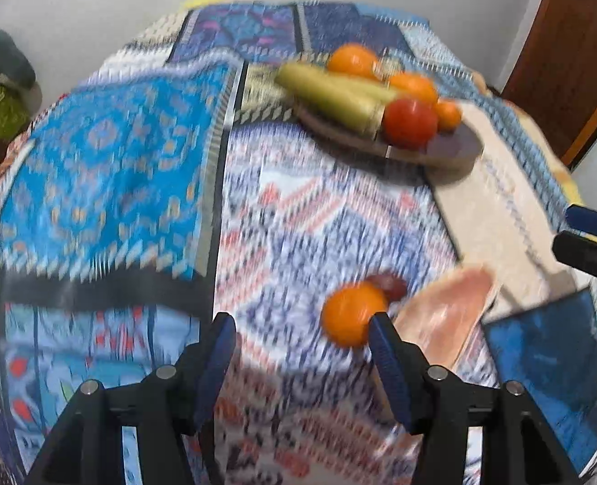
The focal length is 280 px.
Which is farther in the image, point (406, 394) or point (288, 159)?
point (288, 159)

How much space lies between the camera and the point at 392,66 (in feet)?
1.141

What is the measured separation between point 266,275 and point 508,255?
0.196 meters

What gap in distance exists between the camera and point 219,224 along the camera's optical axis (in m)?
0.184

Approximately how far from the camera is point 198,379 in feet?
0.233

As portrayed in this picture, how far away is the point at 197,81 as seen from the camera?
26.8cm

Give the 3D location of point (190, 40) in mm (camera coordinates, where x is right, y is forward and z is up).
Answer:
(-163, 314, 304)

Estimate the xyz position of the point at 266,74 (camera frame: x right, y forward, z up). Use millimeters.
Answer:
(-41, 303, 211)

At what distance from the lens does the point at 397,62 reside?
0.357 metres

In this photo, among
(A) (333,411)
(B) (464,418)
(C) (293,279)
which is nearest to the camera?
(B) (464,418)

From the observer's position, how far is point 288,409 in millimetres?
120

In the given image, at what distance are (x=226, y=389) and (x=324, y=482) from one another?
0.067 meters

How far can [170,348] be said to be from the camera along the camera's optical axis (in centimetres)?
11.9

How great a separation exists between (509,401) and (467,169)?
0.243m

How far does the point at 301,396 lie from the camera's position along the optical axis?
125mm

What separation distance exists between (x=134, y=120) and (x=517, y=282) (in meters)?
0.353

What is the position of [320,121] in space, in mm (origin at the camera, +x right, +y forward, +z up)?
(19, 224, 104)

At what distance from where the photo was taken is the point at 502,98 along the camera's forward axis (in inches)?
60.29

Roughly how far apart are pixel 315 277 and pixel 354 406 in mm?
79

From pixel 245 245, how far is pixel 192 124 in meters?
0.137

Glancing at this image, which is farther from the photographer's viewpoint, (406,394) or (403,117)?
(403,117)

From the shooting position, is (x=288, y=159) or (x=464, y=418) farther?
(x=288, y=159)

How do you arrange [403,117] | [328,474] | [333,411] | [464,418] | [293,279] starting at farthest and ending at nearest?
[403,117] → [293,279] → [333,411] → [328,474] → [464,418]
